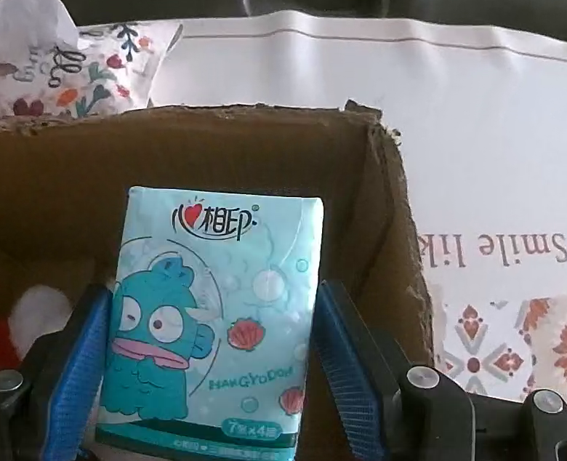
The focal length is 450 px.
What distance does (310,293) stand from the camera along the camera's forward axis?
0.350 ft

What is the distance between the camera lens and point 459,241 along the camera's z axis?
0.303 metres

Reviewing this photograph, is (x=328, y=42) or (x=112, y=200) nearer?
(x=112, y=200)

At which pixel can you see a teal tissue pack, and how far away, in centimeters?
(213, 315), 10.4 centimeters

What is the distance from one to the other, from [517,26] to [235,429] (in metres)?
0.542

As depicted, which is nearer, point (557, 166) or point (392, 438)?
point (392, 438)

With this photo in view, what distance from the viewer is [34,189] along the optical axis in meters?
0.196

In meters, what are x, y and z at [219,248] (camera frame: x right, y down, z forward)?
(-0.015, 0.004, 0.107)

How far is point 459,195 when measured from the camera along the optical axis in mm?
321

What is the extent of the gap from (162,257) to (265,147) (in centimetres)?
7.5

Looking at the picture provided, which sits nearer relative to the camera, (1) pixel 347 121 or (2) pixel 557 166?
(1) pixel 347 121

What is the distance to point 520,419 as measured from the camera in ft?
0.251

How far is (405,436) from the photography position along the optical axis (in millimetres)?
74

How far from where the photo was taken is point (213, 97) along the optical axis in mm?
369

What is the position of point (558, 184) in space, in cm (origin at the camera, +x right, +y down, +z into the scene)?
(23.3, -3.0, 32.4)

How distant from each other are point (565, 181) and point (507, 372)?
0.172 meters

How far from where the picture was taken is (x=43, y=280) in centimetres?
27.5

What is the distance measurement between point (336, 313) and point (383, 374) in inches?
0.90
